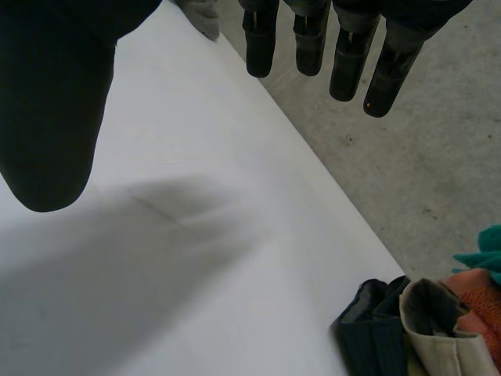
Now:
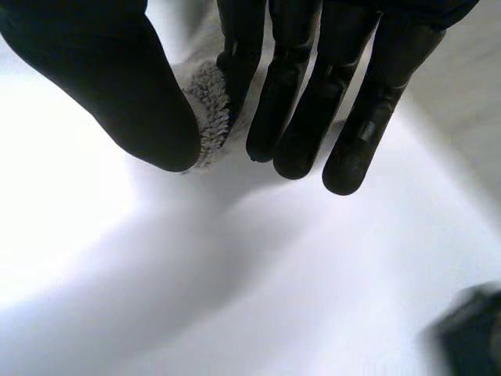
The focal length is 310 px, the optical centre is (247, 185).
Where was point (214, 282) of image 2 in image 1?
[112, 245]
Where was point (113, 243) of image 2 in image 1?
out of view
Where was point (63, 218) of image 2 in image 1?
out of view
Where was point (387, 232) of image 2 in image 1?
[309, 219]
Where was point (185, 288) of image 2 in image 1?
[65, 249]
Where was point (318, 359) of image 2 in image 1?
[248, 345]
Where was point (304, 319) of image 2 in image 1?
[230, 299]
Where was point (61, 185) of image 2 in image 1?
out of view
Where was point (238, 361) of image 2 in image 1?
[143, 349]
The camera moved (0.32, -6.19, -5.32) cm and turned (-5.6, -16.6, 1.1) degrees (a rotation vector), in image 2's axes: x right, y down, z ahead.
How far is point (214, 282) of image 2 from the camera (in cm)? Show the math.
Same point in image 1: (112, 245)
Lens distortion: small
Without the rotation = (112, 245) rotated by (5.6, 16.6, -1.1) degrees = (211, 212)
Shift in y = 212 - 282 = -70 px
Pixels from centre = 212 - 185 = 27 px
Depth = (focal length * move down - pixels from centre * move ahead) / shift = (310 * (-6.19) - 27 * (-5.32)) / (-70) = (-1918.9 - (-143.64)) / (-70) = -1775.26 / (-70) = 25.4 cm
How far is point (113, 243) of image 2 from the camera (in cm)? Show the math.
Same point in image 1: out of view, so can't triangulate
Estimated depth ≈ 22.9 cm
